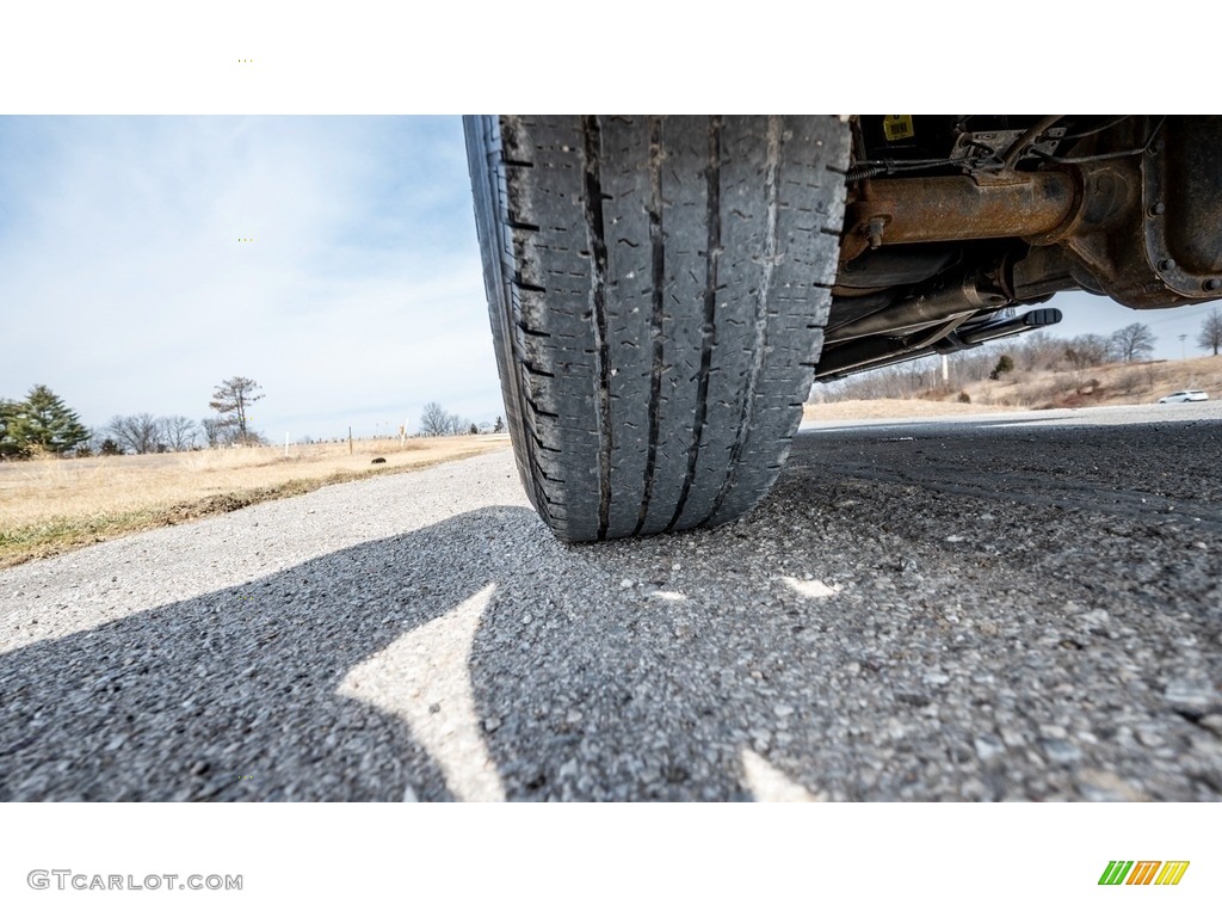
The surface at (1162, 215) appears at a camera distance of 66 cm.
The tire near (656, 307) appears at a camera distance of 48 cm.
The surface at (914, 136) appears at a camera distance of 63 cm.
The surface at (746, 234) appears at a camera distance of 46 cm.
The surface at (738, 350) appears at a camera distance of 51 cm.
